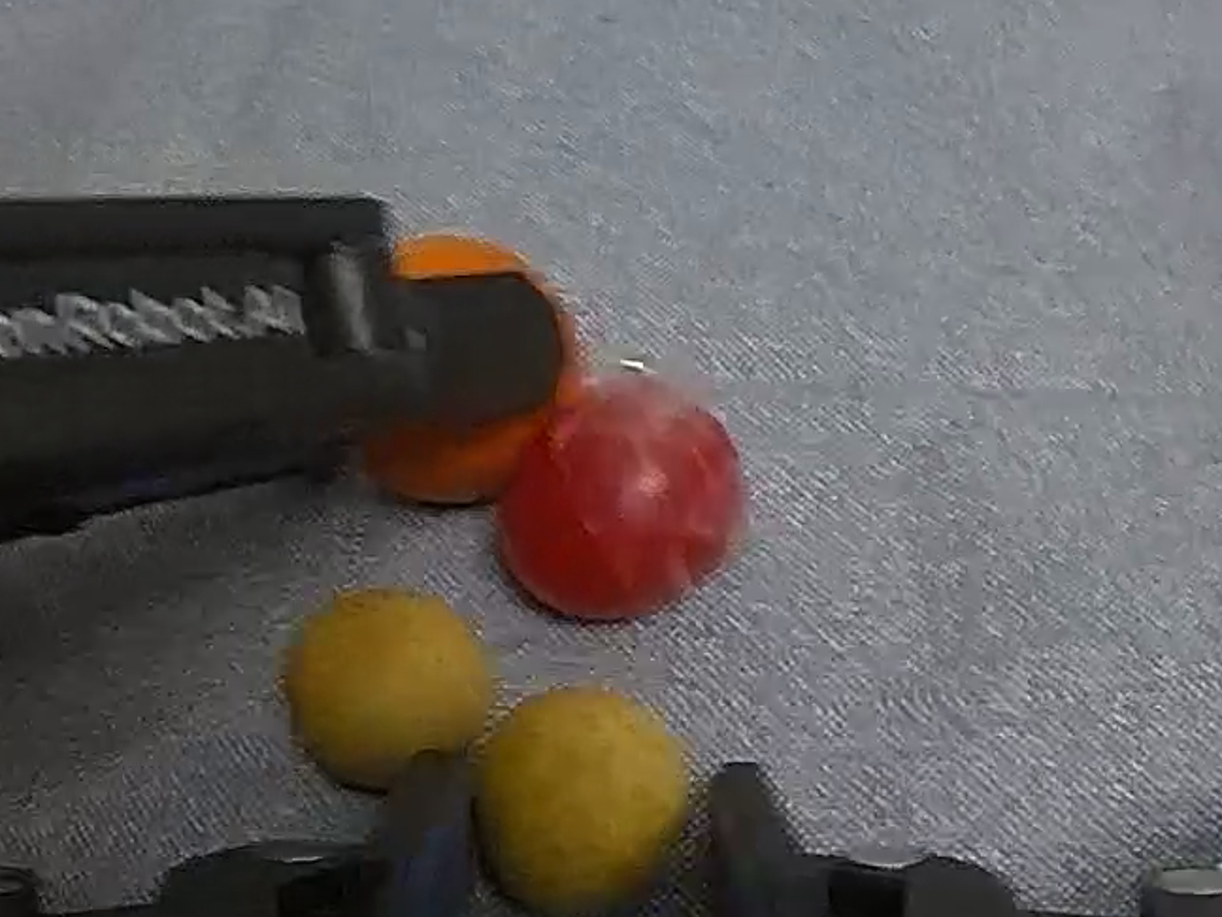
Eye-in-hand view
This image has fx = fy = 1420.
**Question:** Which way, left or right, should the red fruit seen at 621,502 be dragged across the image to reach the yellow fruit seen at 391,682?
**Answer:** left

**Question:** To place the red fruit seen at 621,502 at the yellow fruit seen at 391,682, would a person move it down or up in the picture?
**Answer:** down

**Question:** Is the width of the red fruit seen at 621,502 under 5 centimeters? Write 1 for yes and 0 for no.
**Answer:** 1

